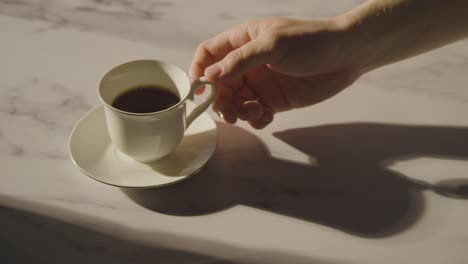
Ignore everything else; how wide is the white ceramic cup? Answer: 9.4cm
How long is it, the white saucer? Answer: 13.8cm or so.
